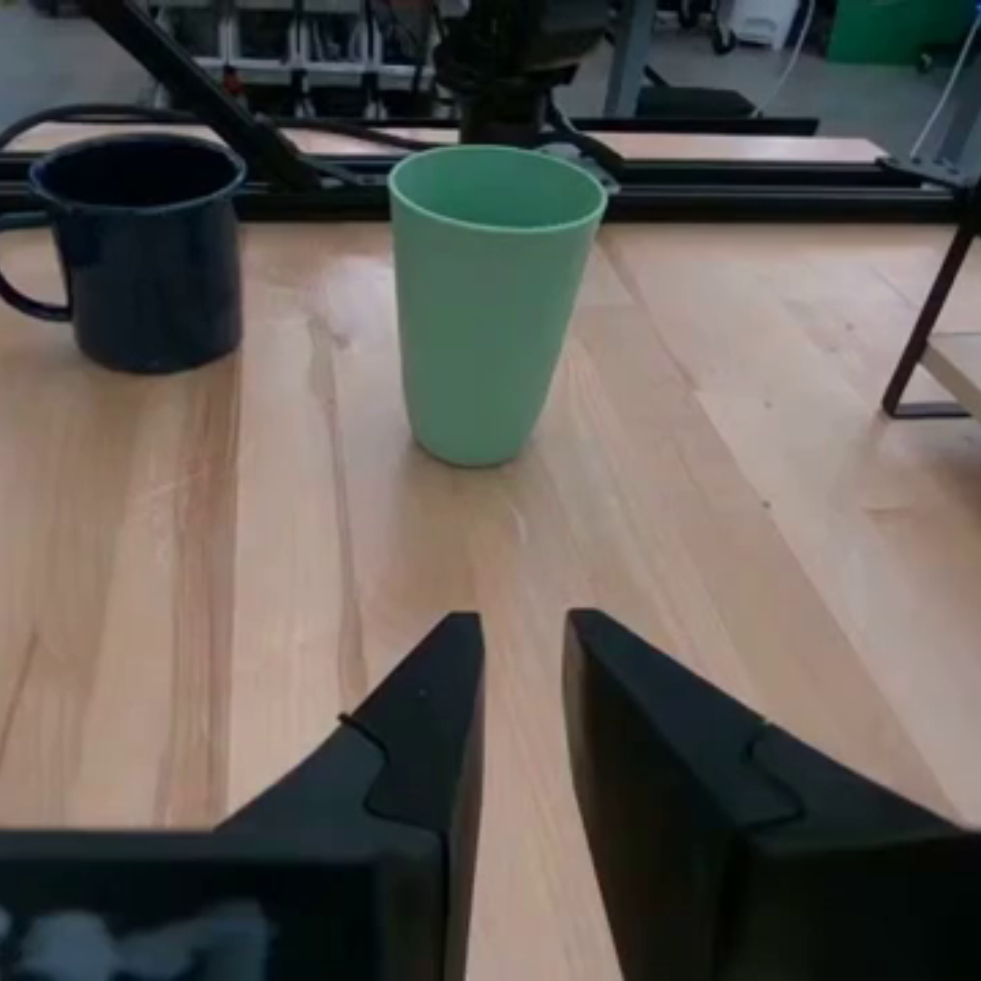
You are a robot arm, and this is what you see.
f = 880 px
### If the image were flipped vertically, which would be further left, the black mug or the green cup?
the black mug

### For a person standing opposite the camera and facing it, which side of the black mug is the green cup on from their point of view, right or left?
left

